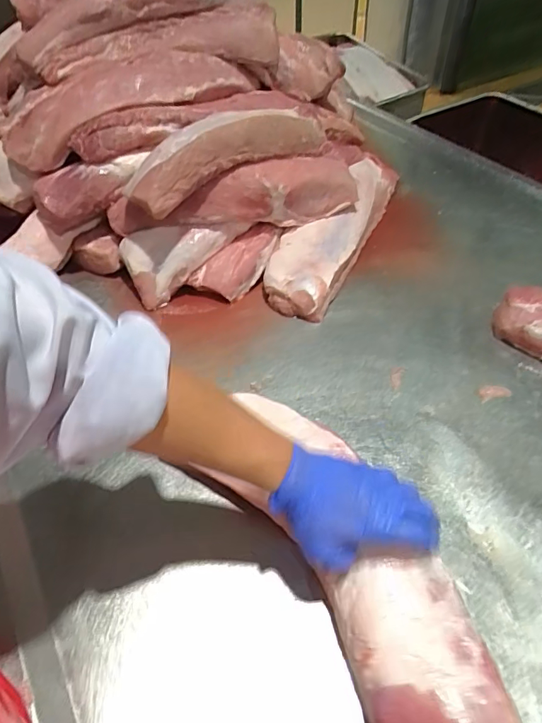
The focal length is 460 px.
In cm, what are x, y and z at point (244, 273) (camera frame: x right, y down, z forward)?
(-4.7, -15.3, 80.5)

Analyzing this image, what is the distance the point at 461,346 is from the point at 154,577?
1.762ft

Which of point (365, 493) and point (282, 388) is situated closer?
point (365, 493)

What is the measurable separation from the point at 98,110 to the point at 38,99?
0.324ft

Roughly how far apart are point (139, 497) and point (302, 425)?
217mm

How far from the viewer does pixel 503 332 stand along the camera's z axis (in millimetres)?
715

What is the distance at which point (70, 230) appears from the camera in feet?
2.70

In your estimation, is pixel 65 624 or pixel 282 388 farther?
pixel 282 388

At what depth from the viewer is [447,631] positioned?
40.2 centimetres

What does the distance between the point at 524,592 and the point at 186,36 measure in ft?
3.20

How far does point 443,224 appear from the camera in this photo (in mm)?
961

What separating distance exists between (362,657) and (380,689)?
0.091ft

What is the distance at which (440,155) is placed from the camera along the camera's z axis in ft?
3.72

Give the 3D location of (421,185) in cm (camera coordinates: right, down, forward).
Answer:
(34.7, -40.5, 106.7)

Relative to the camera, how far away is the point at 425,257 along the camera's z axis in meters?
0.89

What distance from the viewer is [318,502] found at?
0.41 metres

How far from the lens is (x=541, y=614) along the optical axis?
1.530 ft

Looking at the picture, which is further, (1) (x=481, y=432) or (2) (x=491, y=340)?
(2) (x=491, y=340)

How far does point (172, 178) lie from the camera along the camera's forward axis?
69.8 centimetres

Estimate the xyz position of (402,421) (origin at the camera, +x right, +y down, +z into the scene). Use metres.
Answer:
(0.178, 0.081, 0.626)

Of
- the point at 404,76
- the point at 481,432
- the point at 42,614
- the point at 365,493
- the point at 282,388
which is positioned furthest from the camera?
the point at 404,76

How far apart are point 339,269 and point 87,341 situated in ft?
1.87

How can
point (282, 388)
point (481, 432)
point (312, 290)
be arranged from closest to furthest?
point (481, 432)
point (282, 388)
point (312, 290)
